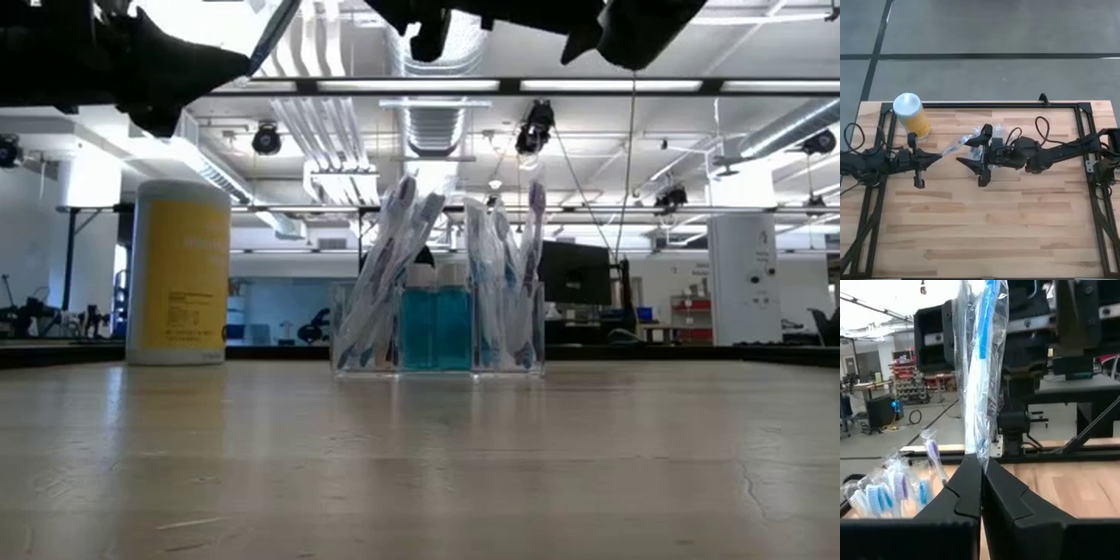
What depth does the camera see the surface at (913, 452) at?
A: 459 mm B: 808 mm
=> B
From where this photo was taken, how far away is the surface at (1107, 304)?
A: 136 mm B: 212 mm
=> B
Length of the straight line joining the surface at (1012, 498) and the surface at (913, 452)?
A: 397 mm B: 1520 mm C: 777 mm D: 2974 mm
=> C
What is the distance between the camera and the surface at (1089, 468)?
A: 1316 mm B: 681 mm C: 352 mm
=> B
How far away does the surface at (1012, 498) sit from the point where this was shot?
A: 70 mm B: 101 mm
=> A
Depth check: which is nearer the camera, the surface at (841, 509) or the surface at (1095, 462)?
A: the surface at (1095, 462) B: the surface at (841, 509)
=> B
What is the distance between the camera and the surface at (1003, 425)?
A: 699 mm B: 2821 mm C: 1405 mm
=> A
